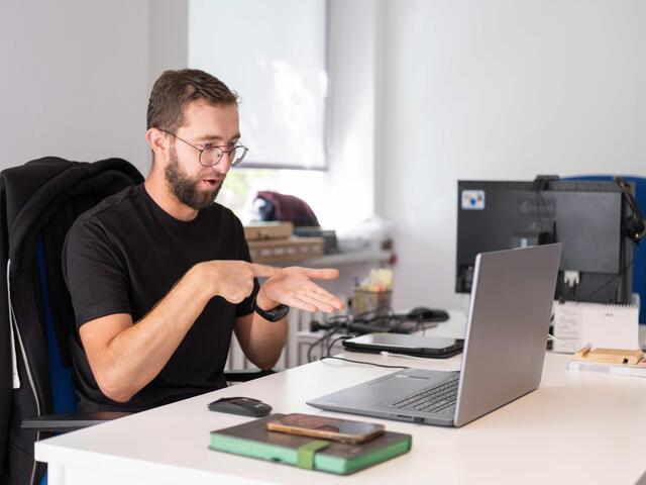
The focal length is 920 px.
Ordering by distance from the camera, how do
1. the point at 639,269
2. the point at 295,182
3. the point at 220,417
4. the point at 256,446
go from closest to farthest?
1. the point at 256,446
2. the point at 220,417
3. the point at 639,269
4. the point at 295,182

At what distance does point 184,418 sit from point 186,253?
70 centimetres

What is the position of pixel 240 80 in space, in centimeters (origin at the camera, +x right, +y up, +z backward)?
(-39, 76, -430)

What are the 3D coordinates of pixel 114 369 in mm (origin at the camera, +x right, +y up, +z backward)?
(-427, -260, -1878)

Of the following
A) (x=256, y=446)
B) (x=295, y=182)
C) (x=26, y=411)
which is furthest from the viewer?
(x=295, y=182)

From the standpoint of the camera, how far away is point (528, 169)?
4.70m

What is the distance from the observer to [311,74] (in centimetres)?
490

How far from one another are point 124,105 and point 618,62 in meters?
2.65

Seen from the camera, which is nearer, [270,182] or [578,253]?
[578,253]

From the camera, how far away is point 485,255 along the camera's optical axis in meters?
1.45

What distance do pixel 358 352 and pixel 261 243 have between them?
1.60m

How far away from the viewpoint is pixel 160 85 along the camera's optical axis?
7.23 feet

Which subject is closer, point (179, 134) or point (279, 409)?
point (279, 409)

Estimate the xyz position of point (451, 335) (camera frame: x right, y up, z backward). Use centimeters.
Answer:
(37, -27, -266)

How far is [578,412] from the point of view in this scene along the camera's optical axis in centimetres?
169

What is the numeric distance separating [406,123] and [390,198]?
1.39 ft

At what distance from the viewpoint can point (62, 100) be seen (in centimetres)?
268

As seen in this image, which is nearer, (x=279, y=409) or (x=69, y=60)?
(x=279, y=409)

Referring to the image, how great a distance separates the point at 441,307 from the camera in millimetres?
4953

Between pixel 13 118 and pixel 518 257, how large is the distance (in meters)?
1.55

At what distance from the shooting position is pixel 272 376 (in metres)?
1.96

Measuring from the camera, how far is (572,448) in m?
1.44

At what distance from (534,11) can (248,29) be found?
147 cm
